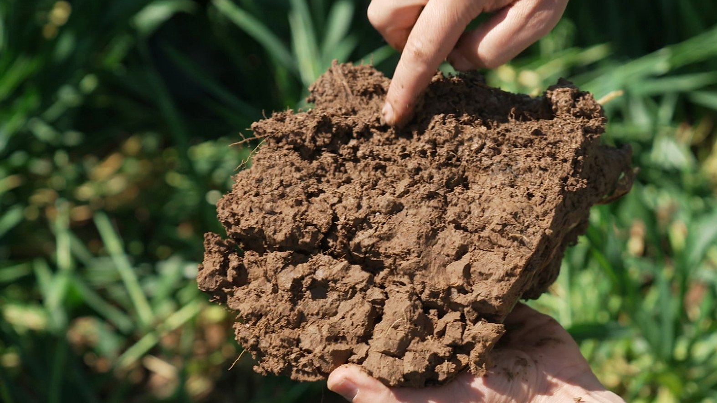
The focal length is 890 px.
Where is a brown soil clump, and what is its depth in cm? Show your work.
Location: (403, 225)
Edge pixels: (217, 299), (627, 150)
Span in pixels = sqrt((627 - 217)^2 + (299 - 150)^2) = 436 px
True span: about 21.0 cm
Distance from the camera = focal length * true span / span in pixels = 890 * 21.0 / 436 = 42.9 cm
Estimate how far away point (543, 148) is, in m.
0.440
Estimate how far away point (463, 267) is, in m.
0.420
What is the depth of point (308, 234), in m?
0.424
